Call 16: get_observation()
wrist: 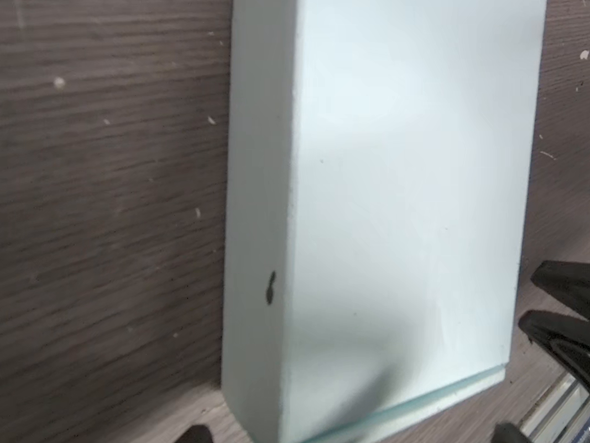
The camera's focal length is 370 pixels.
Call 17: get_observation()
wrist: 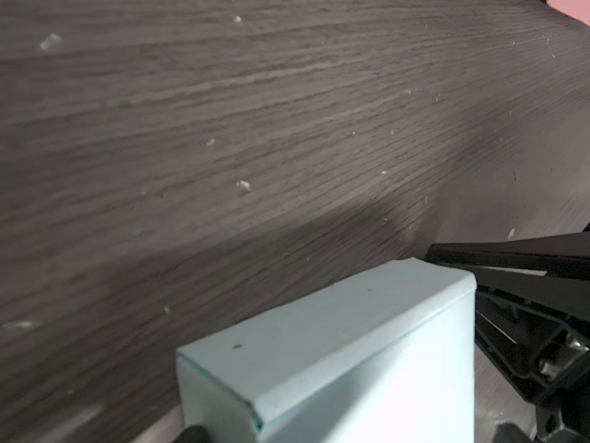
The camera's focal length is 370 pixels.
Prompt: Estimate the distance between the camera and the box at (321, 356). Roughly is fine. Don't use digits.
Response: nine centimetres

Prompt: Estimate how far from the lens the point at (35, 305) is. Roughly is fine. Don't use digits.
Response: nine centimetres

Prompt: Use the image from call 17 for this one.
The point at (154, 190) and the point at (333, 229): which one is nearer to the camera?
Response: the point at (154, 190)

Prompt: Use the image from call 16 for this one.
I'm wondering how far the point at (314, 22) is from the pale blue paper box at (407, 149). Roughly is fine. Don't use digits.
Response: four centimetres

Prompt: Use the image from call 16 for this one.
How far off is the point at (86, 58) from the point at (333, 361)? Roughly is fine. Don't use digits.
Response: nine centimetres

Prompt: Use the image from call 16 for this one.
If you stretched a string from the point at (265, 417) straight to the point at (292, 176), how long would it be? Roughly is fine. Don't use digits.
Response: six centimetres

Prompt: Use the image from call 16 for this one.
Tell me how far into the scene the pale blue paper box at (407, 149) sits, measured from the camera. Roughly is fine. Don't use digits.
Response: ten centimetres

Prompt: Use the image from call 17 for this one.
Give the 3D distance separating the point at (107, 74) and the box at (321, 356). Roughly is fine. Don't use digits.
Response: eight centimetres

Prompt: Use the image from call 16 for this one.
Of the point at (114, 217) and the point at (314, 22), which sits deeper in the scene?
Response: the point at (114, 217)

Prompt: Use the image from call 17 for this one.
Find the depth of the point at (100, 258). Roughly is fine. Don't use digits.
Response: ten centimetres

